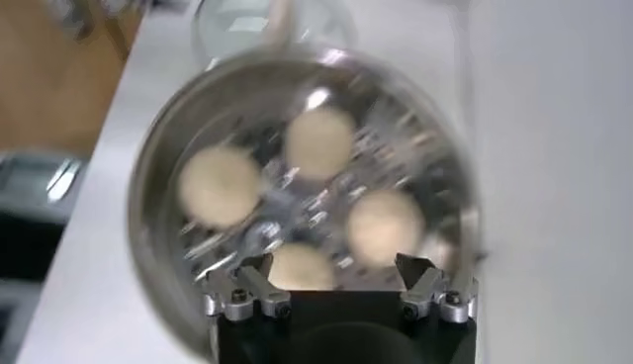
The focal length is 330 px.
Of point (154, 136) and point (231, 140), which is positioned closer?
point (154, 136)

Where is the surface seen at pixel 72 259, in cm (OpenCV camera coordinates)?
(-31.6, 9.4, 41.4)

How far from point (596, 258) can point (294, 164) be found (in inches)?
22.53

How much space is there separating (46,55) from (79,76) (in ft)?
0.52

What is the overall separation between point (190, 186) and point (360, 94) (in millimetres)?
200

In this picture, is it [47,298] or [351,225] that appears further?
[47,298]

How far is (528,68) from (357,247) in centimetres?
62.9

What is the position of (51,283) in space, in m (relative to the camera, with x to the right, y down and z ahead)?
(-0.331, 0.120, 0.401)

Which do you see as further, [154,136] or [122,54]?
[122,54]

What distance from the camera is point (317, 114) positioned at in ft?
1.13

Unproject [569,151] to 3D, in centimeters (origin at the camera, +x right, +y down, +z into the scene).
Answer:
(48.5, -6.6, 63.3)

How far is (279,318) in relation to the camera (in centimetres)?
14.6

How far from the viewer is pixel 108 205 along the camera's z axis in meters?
0.45

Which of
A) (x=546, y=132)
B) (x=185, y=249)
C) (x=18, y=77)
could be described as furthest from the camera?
(x=18, y=77)

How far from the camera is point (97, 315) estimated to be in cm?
39.8

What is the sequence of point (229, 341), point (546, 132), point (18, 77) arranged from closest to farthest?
point (229, 341) < point (546, 132) < point (18, 77)

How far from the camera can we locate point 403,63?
24.88 inches

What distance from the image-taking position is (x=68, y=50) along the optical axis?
1.32 m

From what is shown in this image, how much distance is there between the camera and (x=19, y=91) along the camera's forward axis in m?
1.22

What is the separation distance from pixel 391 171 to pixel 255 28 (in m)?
0.40

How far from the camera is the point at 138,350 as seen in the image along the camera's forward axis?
39.4 cm

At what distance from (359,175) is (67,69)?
57.75 inches

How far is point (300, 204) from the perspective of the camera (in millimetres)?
336
